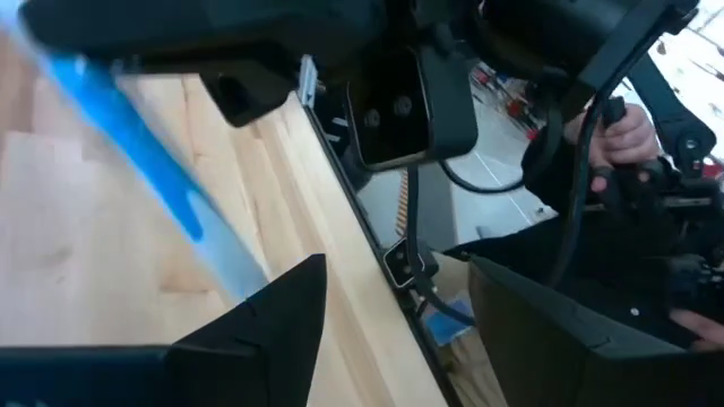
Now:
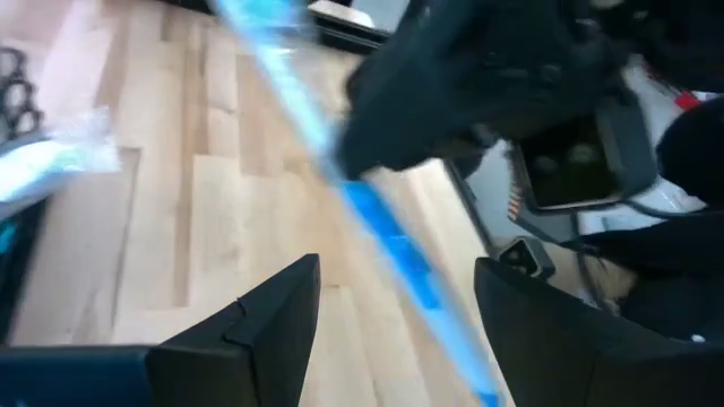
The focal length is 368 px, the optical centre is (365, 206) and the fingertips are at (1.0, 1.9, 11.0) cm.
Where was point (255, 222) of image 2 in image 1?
[95, 218]
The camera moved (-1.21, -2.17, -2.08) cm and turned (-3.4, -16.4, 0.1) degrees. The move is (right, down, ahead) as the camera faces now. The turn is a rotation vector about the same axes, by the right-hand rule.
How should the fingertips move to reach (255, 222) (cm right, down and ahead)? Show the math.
Same point in image 1: (95, 218)
Lens distortion: small
Corrected for the turn = (95, 218) rotated by (3.4, 16.4, -0.1) degrees = (232, 196)
Disparity in y = 196 - 222 = -26 px
Pixels from centre = 196 - 206 = -10 px
Depth = (focal length × move down - pixels from centre × move ahead) / disparity = (368 × (-2.17) - (-10) × (-2.08)) / (-26) = (-798.56 - 20.8) / (-26) = -819.36 / (-26) = 31.5 cm
Right of the camera = (x - centre x) × depth / focal length = (255 - 365) × 31.5 / 368 = -9.4 cm
Down from the camera = (y - centre y) × depth / focal length = (222 - 206) × 31.5 / 368 = 1.4 cm
Offset = (right, down, depth) - fingertips = (-9.4, 1.4, 31.5) - (1.0, 1.9, 11.0) = (-10.4, -0.5, 20.5) cm
If I closed now, would that point be between the fingertips? no
